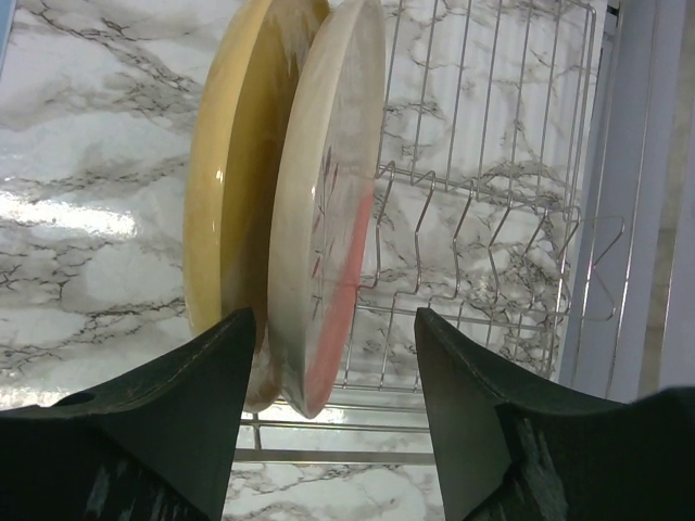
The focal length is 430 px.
Is the yellow plate @ (268, 37) to the gripper's left or to its right? -> Left.
fingers to the rack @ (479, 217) how far -> Roughly 273 mm.
how far ahead along the gripper direction is the yellow plate @ (268, 37) -> Roughly 64 mm.
